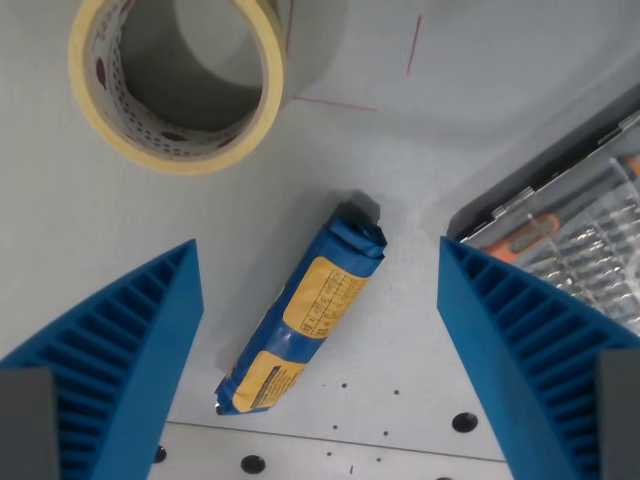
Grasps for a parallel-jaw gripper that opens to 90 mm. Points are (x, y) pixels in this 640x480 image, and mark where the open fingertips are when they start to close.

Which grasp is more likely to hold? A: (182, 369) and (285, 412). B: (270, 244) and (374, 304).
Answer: B

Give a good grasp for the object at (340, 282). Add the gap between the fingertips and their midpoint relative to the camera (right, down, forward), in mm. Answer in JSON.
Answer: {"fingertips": [[253, 293], [338, 335]], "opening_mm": 60, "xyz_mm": [-16, 42, 372]}

